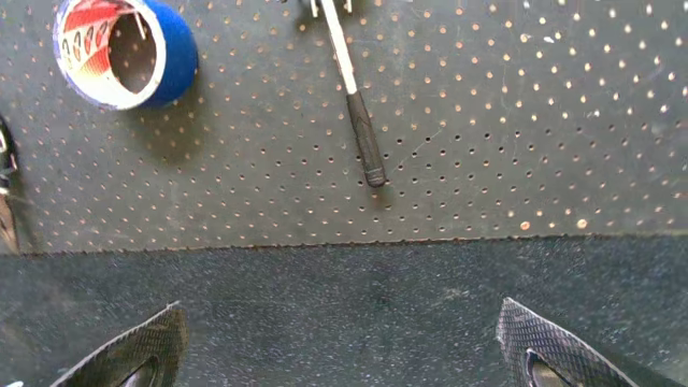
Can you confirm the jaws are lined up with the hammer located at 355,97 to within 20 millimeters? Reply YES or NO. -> YES
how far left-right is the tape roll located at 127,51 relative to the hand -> left 20.0 centimeters
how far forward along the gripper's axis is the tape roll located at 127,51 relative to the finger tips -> 26.4 centimeters
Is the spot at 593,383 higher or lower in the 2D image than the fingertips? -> lower
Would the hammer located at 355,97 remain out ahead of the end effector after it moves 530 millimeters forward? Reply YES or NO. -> NO
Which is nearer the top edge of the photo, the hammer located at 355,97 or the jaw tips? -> the hammer located at 355,97
